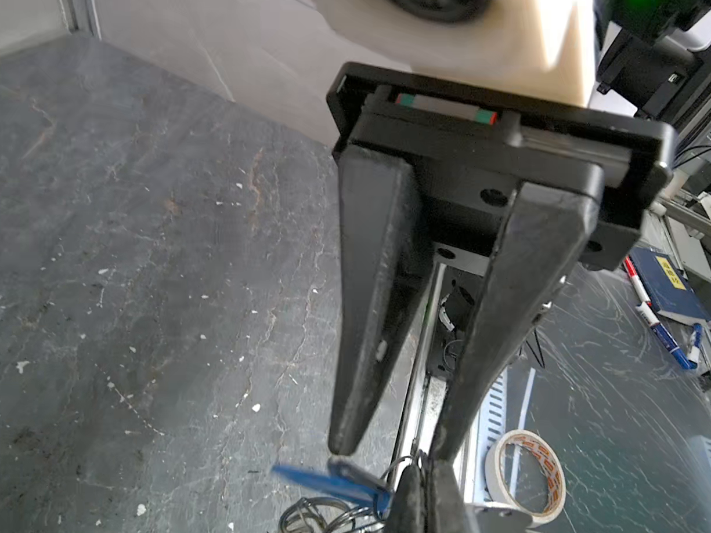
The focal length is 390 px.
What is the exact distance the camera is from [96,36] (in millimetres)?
823

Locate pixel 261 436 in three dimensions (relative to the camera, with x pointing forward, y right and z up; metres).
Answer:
(0.412, -0.088, -0.158)

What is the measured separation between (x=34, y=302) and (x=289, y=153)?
38.9 cm

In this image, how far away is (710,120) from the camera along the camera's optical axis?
510 millimetres

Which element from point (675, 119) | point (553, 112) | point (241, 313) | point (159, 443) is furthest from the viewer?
point (675, 119)

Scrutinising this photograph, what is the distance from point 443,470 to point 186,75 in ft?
2.956

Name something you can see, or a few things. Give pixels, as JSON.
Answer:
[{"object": "keyring", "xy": [317, 524]}]

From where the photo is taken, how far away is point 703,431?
520 mm

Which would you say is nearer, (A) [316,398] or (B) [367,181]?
(B) [367,181]

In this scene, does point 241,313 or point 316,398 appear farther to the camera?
point 241,313

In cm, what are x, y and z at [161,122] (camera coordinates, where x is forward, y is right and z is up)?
(67.6, -29.2, 21.1)

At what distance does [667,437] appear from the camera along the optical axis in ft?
1.644

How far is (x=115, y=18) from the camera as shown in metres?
0.798

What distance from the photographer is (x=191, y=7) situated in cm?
73.8

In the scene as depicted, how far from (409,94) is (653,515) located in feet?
1.919

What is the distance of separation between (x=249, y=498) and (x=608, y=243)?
1.238 ft

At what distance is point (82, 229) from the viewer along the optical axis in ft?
1.709

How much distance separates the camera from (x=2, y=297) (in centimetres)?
45.1
